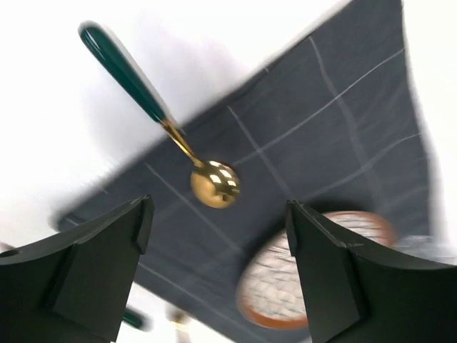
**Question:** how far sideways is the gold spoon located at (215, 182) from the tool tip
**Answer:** 0.3 in to the left.

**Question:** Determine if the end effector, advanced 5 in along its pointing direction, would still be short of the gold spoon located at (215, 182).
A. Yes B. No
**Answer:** B

